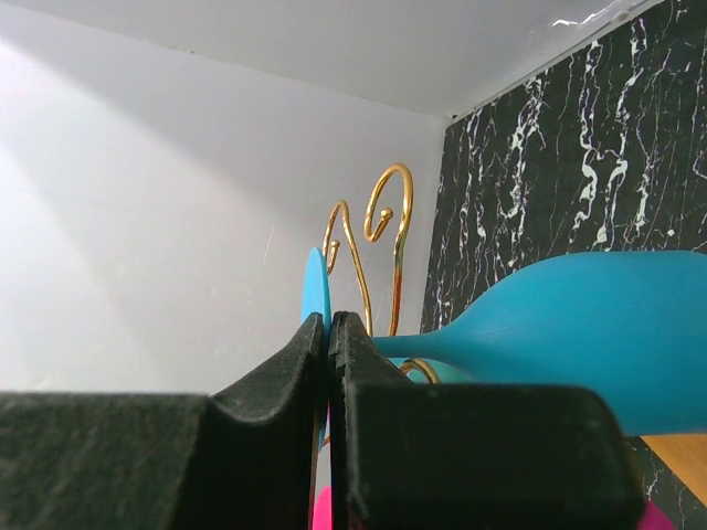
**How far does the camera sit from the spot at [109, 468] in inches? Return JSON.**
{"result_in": 1.2}

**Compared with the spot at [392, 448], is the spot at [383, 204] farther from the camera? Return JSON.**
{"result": true}

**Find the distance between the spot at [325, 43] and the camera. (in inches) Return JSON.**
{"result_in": 27.7}

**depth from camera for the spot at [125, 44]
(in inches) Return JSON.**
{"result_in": 29.4}

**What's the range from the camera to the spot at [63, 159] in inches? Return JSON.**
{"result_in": 28.5}

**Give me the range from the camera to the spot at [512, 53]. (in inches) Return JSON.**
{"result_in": 25.6}

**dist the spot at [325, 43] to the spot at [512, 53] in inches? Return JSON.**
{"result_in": 11.5}

